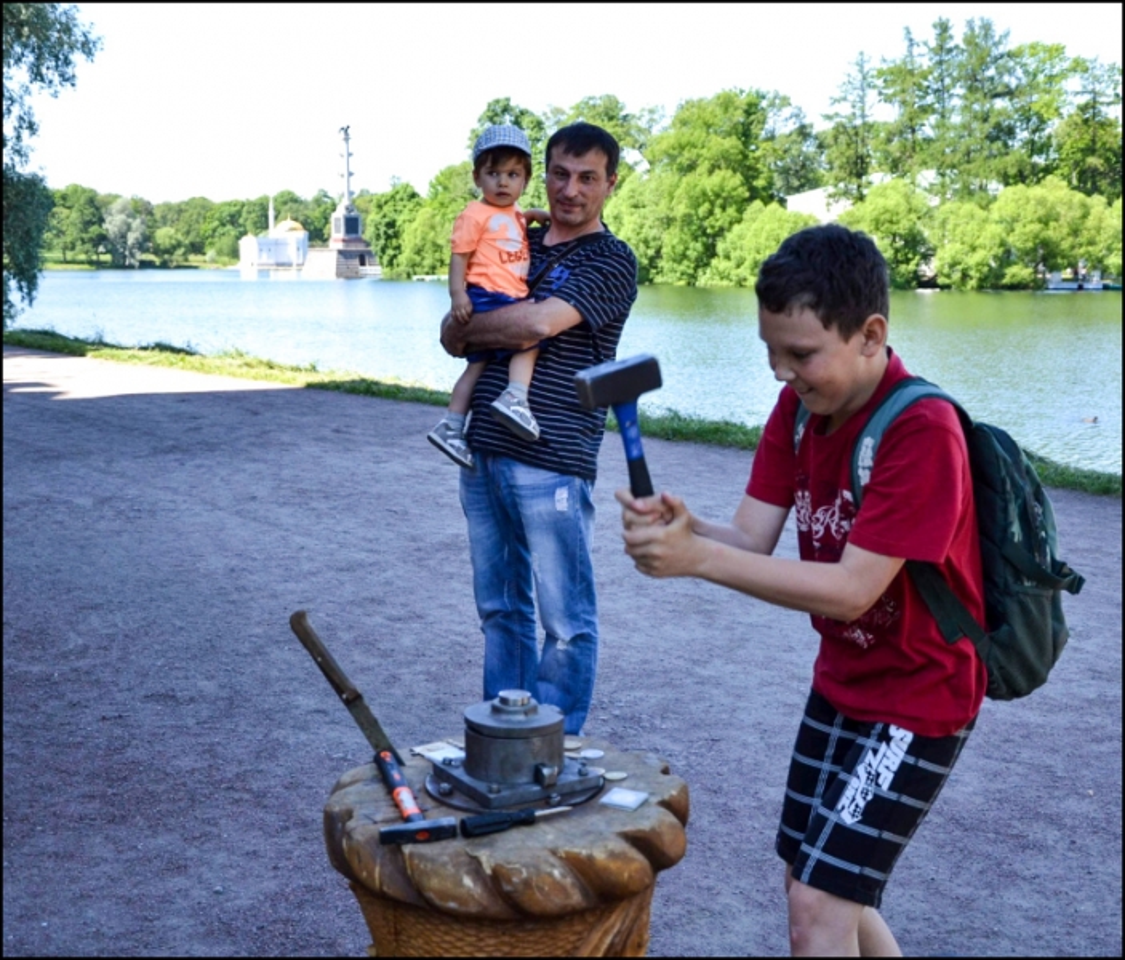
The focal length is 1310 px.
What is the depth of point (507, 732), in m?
2.367
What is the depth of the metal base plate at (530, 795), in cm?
238.9
